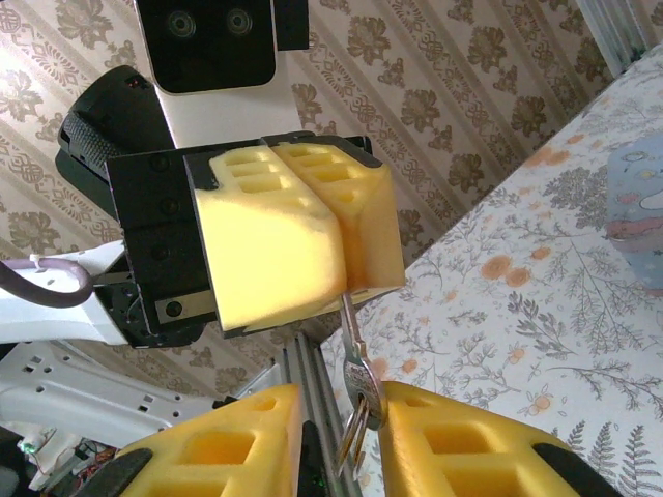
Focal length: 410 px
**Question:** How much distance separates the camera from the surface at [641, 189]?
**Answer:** 333 mm

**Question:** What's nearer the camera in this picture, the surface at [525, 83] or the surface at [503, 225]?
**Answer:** the surface at [503, 225]

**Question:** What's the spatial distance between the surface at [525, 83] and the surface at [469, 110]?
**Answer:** 106 mm

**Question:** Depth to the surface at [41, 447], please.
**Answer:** 1084 mm

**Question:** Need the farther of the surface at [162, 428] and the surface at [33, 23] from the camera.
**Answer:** the surface at [33, 23]

